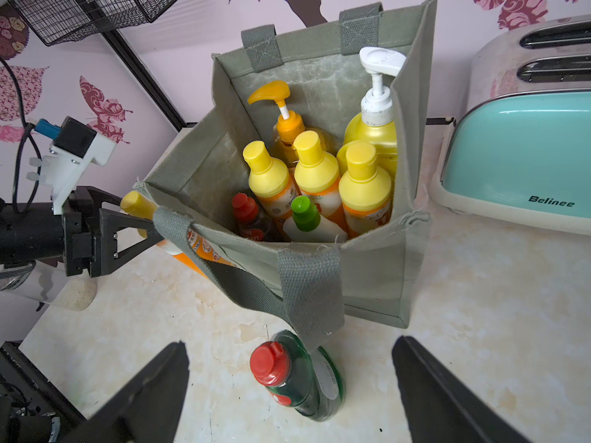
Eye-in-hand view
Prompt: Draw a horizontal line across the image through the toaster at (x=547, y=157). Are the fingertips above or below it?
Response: below

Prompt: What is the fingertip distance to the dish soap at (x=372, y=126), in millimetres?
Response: ~237mm

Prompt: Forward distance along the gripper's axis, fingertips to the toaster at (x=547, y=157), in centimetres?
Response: ~22.7cm

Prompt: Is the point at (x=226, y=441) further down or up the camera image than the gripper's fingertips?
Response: down

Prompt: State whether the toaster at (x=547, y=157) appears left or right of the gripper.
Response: right

